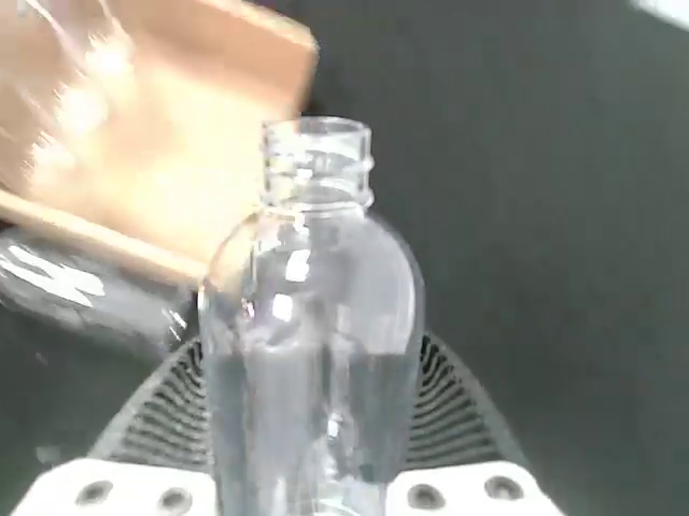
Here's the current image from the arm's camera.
Pixel (510, 118) appears at a camera distance of 35.4 centimetres.
Measured point to point, pixel (577, 283) and pixel (337, 75) are 21.6 centimetres apart.
The depth of pixel (544, 301) is 32.2 centimetres.
The photo places pixel (577, 283) at a depth of 33.0 centimetres.
Pixel (646, 248) is at a depth of 34.6 centimetres.
